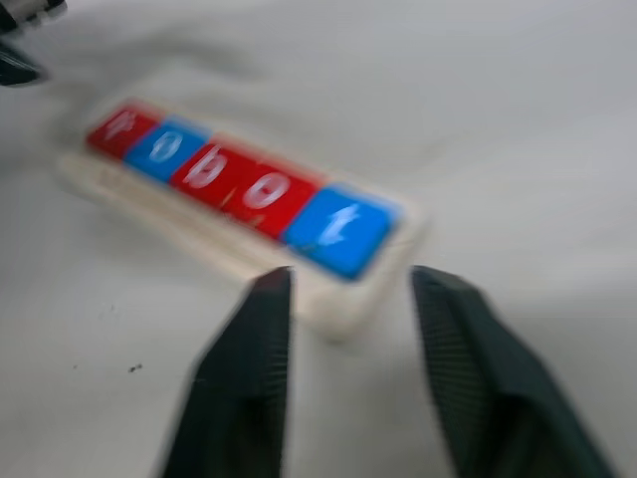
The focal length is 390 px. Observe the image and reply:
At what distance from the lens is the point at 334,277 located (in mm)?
132

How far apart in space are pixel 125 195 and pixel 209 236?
0.051 m

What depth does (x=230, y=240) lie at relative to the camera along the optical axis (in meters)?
0.149

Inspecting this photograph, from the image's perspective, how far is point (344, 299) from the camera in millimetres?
126

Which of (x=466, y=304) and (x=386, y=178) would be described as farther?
(x=386, y=178)

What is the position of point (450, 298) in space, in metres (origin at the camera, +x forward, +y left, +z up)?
(0.076, -0.026, -0.011)

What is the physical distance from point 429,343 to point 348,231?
0.060m

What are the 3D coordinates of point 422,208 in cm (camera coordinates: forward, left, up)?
(14.7, -3.9, 1.1)

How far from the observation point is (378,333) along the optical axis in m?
0.118

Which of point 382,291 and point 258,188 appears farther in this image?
point 258,188

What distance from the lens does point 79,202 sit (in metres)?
0.175

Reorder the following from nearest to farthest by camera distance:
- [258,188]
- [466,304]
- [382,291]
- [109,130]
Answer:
[466,304], [382,291], [258,188], [109,130]

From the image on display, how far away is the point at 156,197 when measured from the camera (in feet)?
0.558

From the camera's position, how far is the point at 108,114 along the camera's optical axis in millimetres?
213

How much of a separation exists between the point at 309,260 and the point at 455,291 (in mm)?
67

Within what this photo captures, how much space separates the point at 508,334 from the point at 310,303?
0.069m

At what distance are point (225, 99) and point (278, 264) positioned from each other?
11.0 centimetres

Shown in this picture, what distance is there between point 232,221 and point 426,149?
0.277 ft

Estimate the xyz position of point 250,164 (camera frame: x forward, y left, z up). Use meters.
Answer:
(0.164, 0.027, 0.031)

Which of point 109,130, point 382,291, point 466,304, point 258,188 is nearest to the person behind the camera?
point 466,304

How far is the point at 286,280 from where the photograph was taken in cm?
8.7

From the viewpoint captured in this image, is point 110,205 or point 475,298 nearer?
point 475,298

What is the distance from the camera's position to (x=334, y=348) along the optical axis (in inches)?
4.57
